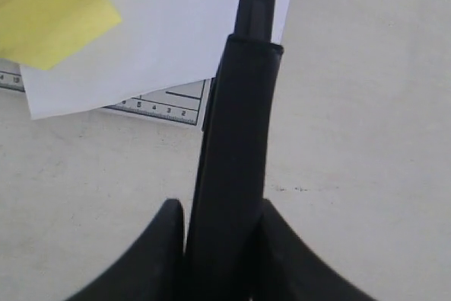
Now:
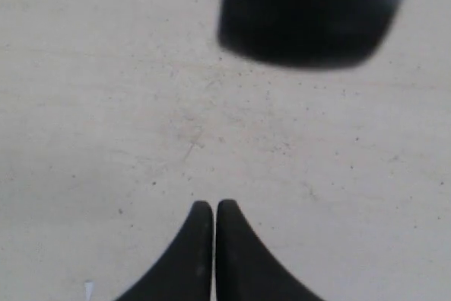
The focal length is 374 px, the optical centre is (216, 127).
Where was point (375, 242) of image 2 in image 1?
out of view
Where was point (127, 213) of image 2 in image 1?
out of view
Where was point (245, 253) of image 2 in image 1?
on the gripper
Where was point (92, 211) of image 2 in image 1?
out of view
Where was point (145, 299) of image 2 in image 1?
on the gripper
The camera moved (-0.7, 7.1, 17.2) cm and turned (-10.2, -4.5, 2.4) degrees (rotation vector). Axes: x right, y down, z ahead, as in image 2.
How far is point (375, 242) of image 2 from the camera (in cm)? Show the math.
In image 1: out of view, so can't triangulate
Depth by eye ~ 14.8 cm
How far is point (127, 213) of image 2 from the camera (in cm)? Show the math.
In image 1: out of view, so can't triangulate
Depth by eye ~ 14.9 cm
